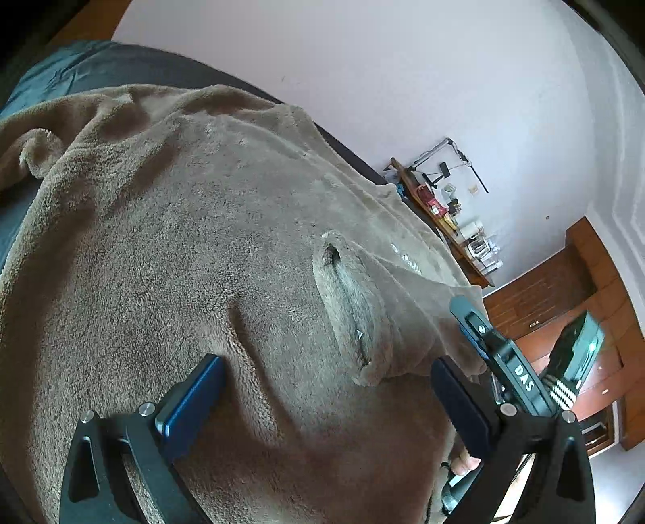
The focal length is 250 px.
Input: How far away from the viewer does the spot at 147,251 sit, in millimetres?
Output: Somewhere near 98 millimetres.
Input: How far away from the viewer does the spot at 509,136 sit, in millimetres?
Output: Somewhere near 1296 millimetres.
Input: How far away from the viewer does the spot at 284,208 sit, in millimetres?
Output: Somewhere near 192 millimetres.
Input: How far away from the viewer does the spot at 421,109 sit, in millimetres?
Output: Somewhere near 1234 millimetres.
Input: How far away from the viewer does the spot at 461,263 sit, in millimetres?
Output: Somewhere near 2031 millimetres.
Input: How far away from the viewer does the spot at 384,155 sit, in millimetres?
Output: Somewhere near 1546 millimetres.
